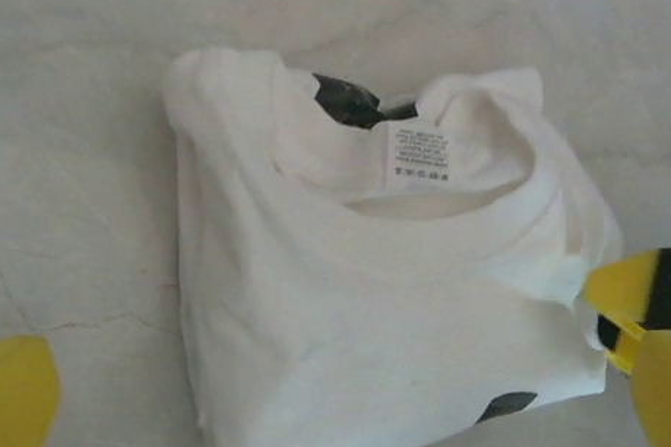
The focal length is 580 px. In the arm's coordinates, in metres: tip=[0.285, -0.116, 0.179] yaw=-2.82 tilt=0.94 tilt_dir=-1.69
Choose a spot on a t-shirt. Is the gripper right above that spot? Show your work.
T-shirt: pixel (361, 292)
Spot straight below the gripper: (136, 366)
Gap right in the picture ≈ 0.065 m
Gap up in the picture ≈ 0.026 m
Picture right, in the arm's axes = (cos(yaw), sin(yaw)) = (cos(-2.82), sin(-2.82)) = (-0.949, -0.316)
Picture up, in the arm's axes = (-sin(yaw), cos(yaw)) = (0.316, -0.949)
Move = gap right × picture right + gap up × picture up = 0.065 × (-0.949, -0.316) + 0.026 × (0.316, -0.949) = (-0.053, -0.045) m
New position = tip + move = (0.285, -0.116) + (-0.053, -0.045) = (0.232, -0.161) m
Length of the move = √((-0.053)² + (-0.045)²) = 0.070 m
Lined up (within 0.02 m)? 0.070 ≥ 0.02, so no
